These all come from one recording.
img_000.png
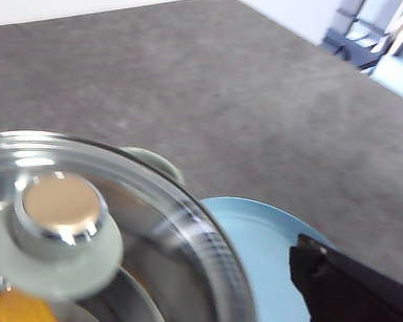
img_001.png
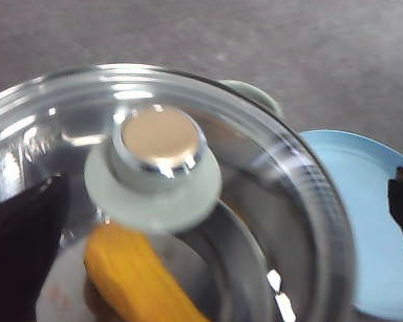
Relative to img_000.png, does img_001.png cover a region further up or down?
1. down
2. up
1

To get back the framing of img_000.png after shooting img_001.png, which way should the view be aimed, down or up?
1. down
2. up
2

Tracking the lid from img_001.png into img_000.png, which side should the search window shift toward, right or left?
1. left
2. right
1

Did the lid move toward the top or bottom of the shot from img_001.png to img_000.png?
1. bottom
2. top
1

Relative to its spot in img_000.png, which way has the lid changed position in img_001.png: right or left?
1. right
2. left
1

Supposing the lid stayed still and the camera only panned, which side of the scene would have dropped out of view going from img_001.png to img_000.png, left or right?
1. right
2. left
2

